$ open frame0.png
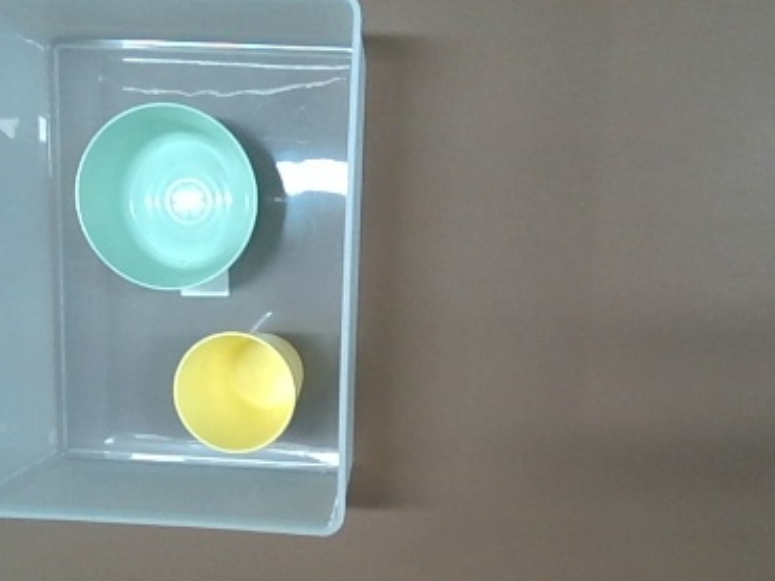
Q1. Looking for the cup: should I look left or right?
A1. left

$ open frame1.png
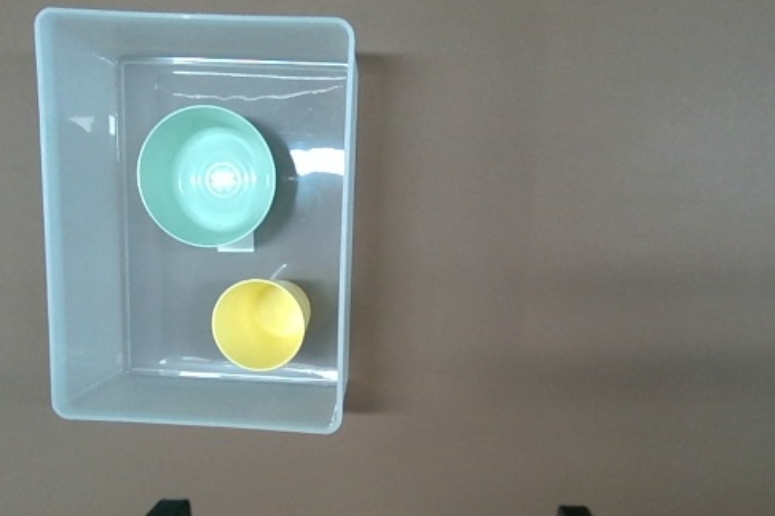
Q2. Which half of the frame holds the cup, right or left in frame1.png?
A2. left

